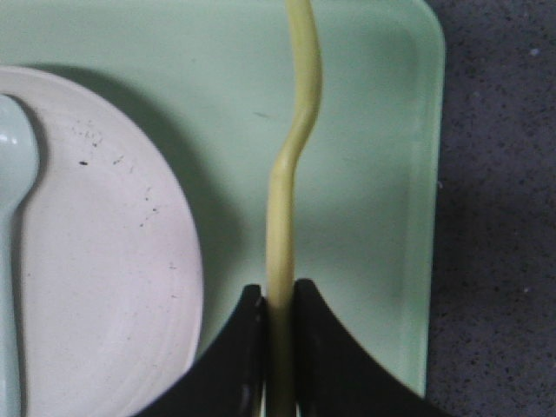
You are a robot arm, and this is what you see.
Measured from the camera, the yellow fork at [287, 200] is 10.8 cm away.
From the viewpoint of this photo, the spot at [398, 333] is 20.1 cm away.
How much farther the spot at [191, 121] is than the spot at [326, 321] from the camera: 11.8 cm.
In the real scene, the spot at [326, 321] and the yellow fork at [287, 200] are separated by 3.2 cm, point to point.
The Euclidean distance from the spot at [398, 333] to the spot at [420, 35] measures 14.0 cm.
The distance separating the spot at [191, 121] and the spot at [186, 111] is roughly 0.5 cm.
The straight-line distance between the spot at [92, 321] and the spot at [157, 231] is 5.2 cm.
